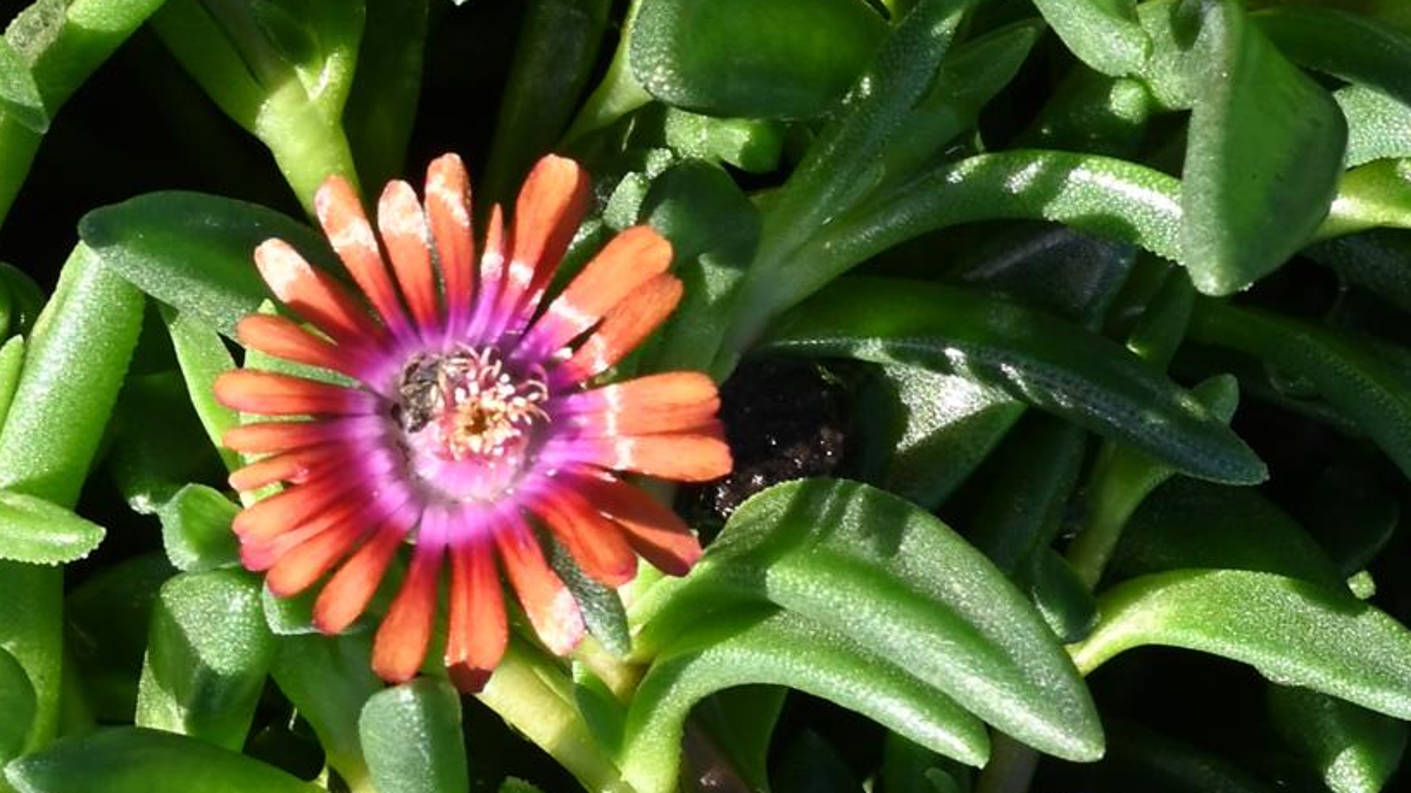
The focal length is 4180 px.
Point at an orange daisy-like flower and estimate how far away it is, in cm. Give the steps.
Location: (463, 416)
Opposite edges: (332, 631), (587, 176)
Size in pixels = sqrt((587 - 332)**2 + (631 - 176)**2) = 522 px
Actual size ~ 2.9 cm
Depth = focal length * actual size / size in pixels = 4180 * 2.9 / 522 = 23.2 cm
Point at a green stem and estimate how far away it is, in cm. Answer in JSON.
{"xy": [570, 743], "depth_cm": 24.3}
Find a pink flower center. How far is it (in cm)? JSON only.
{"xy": [468, 419], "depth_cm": 23.7}
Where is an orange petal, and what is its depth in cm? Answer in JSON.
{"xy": [545, 228], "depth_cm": 23.5}
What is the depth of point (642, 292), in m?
0.230
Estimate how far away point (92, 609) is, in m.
0.250
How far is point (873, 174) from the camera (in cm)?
24.1
